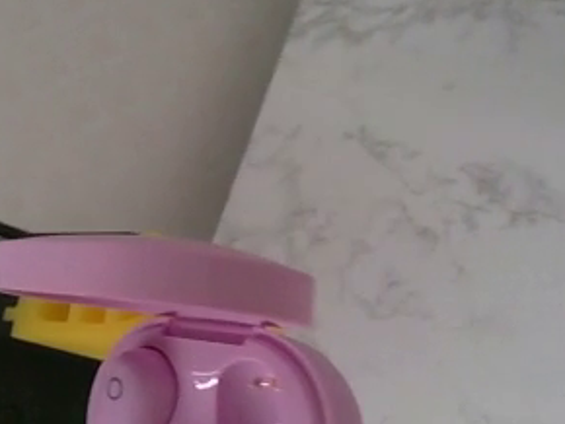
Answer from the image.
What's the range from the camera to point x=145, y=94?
About 76.9 centimetres
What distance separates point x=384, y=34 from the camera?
About 65.2 centimetres
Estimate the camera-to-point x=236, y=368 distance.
About 13.0 centimetres
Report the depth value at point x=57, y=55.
About 71.3 centimetres
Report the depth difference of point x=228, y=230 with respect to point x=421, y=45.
About 15.1 centimetres
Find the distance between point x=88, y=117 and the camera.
About 74.1 centimetres
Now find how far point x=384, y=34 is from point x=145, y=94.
About 25.0 centimetres
